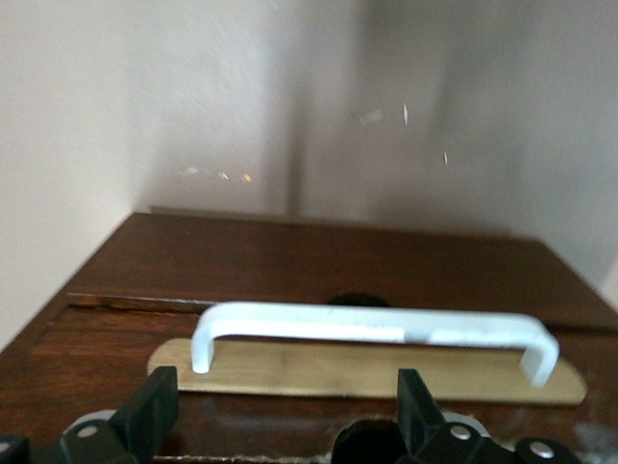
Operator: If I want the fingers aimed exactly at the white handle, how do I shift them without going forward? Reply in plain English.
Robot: Shift it 1 cm to the left and 3 cm up.
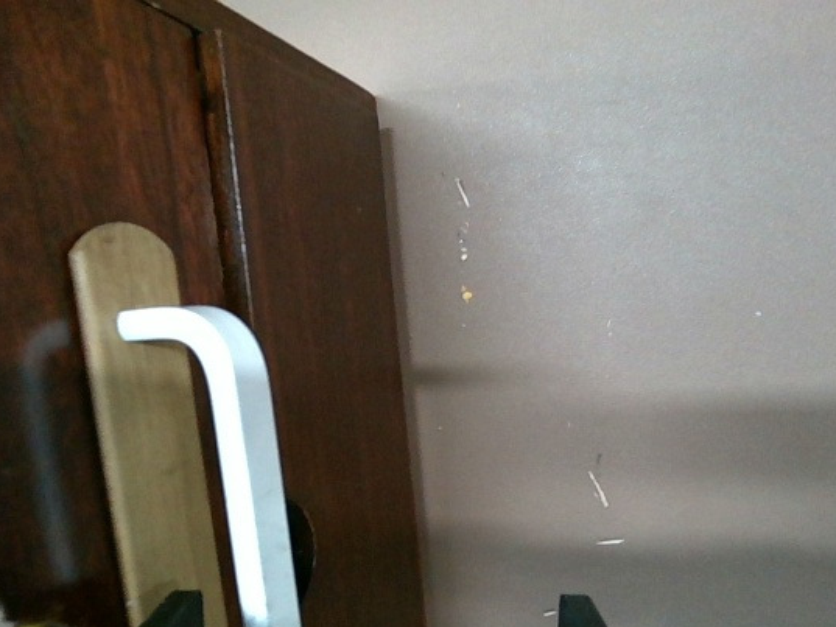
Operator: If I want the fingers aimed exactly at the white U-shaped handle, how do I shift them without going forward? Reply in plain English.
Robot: Shift it 3 cm to the left and 7 cm up.
